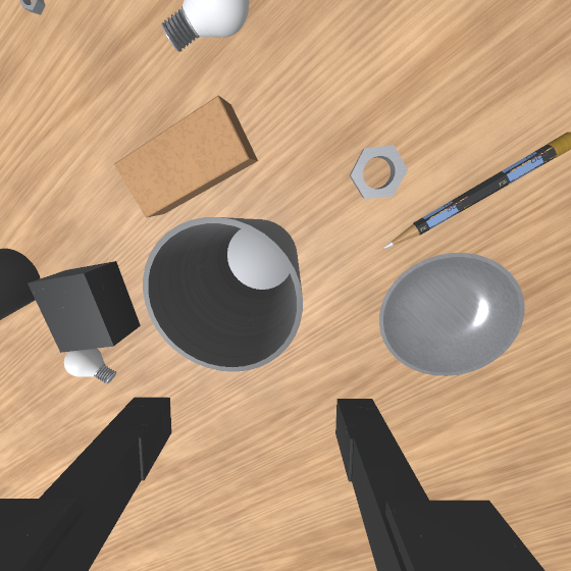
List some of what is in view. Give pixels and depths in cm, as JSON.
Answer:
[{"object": "nut", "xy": [395, 171], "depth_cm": 20.2}, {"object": "bulb", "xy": [205, 20], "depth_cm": 18.0}, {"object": "box", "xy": [187, 158], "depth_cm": 20.7}, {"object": "bowl", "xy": [452, 314], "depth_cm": 24.1}, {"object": "block", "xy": [86, 307], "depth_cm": 24.7}, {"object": "cup", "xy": [225, 292], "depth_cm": 23.5}]

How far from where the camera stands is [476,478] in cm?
29.4

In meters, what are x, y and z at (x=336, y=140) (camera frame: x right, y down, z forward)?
(0.036, -0.103, 0.216)

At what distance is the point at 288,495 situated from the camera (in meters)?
0.338

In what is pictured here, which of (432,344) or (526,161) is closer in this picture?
(526,161)

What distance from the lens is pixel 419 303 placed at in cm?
24.2

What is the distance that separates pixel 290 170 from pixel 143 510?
1.440 ft

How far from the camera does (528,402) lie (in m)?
0.260

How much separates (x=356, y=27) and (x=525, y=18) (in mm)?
98

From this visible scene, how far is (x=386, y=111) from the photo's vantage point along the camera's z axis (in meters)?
0.206

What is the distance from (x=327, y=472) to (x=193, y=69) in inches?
14.91

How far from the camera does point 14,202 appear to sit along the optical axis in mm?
268

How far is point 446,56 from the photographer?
0.628ft

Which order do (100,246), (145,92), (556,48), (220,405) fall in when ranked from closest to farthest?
(556,48) → (145,92) → (100,246) → (220,405)

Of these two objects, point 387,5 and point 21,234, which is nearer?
point 387,5

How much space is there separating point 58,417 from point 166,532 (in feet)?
0.663

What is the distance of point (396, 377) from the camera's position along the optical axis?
0.271 metres

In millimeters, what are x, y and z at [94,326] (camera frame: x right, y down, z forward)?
(-158, 34, 252)
